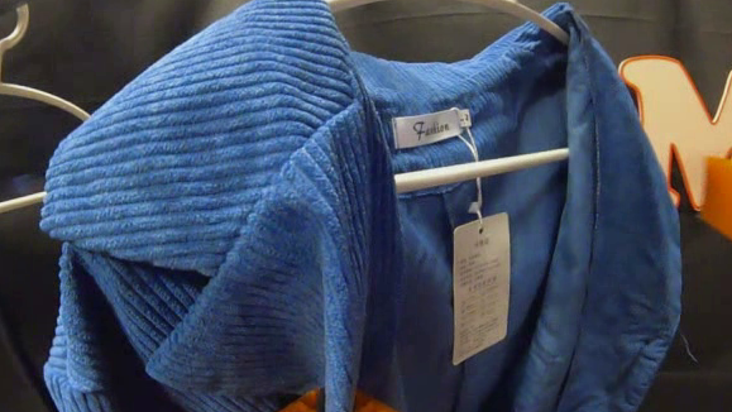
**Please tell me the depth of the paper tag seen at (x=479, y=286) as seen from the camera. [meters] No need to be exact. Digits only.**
0.18

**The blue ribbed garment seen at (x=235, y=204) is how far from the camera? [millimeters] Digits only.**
79

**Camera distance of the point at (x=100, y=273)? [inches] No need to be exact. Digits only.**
3

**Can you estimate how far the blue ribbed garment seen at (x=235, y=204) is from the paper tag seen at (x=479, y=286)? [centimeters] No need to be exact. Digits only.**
14

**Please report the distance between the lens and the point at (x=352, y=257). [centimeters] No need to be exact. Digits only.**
9

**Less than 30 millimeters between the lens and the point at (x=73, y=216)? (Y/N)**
N

